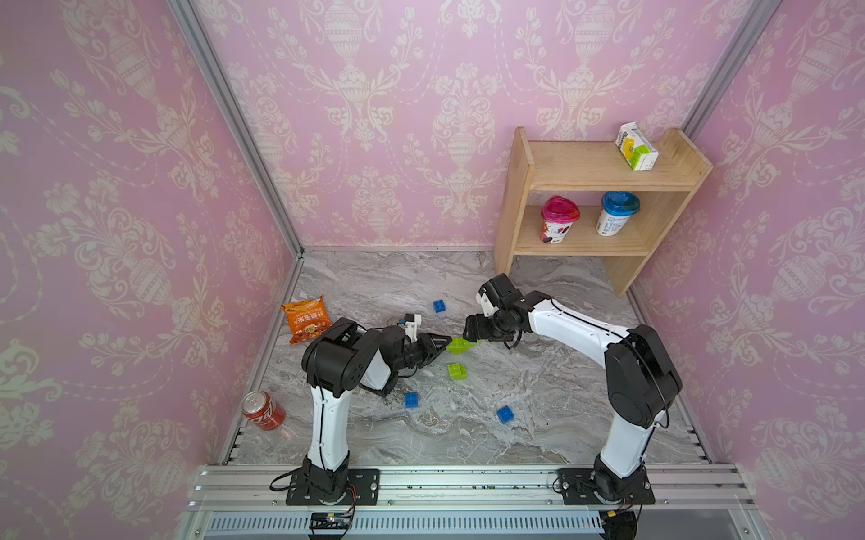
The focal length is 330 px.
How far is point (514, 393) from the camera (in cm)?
89.2
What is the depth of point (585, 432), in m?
0.834
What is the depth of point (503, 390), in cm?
89.8
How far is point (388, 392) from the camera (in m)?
0.796
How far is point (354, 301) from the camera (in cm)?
108.7
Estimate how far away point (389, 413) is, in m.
0.861
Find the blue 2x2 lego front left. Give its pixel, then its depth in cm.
(412, 401), 86.2 cm
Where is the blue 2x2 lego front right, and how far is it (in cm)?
(505, 415), 83.8 cm
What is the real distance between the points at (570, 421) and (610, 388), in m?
0.386
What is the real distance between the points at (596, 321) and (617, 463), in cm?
28.8
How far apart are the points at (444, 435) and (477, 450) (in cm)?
8.5
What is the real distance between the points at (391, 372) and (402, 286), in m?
0.390
